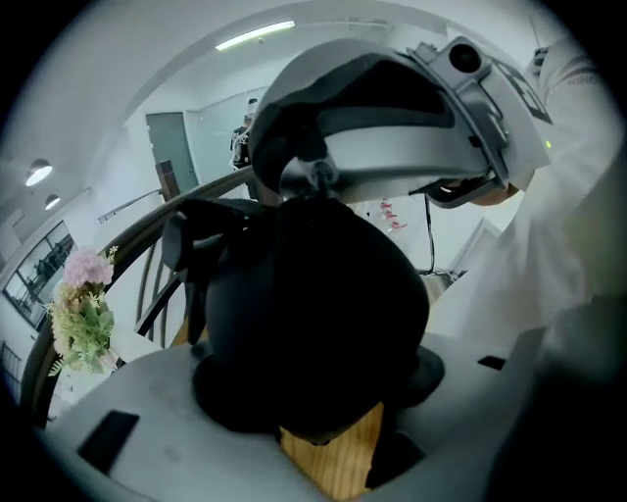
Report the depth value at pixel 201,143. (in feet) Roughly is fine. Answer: 7
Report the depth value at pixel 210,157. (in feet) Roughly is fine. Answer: 8
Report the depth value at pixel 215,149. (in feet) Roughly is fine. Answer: 8
